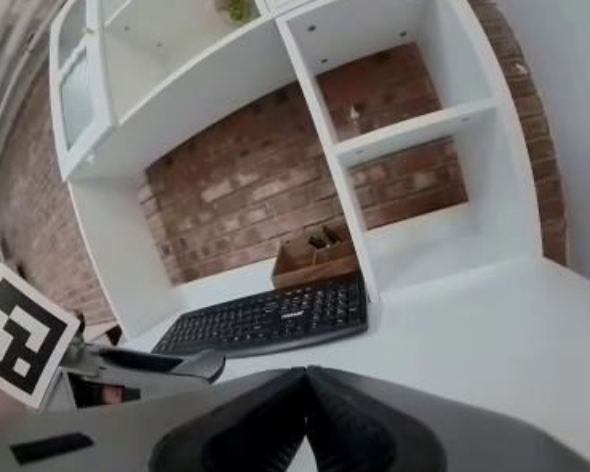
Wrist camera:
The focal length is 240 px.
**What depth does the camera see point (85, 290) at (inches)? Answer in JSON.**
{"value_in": 46.7}

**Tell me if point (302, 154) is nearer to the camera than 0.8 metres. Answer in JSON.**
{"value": true}

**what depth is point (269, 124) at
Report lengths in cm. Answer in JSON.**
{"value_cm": 68.4}

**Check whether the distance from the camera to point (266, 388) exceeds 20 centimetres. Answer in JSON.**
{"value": false}

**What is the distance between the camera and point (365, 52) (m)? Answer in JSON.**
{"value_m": 0.475}

